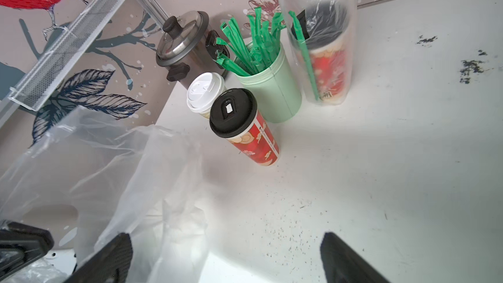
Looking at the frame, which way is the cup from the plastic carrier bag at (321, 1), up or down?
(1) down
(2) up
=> (1) down
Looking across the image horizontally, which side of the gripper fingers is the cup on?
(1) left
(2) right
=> (2) right
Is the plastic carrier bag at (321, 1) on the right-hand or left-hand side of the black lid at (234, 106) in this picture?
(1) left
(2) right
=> (2) right
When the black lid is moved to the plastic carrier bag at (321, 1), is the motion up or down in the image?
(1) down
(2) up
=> (2) up
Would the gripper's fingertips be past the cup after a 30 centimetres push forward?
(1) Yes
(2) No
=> (1) Yes
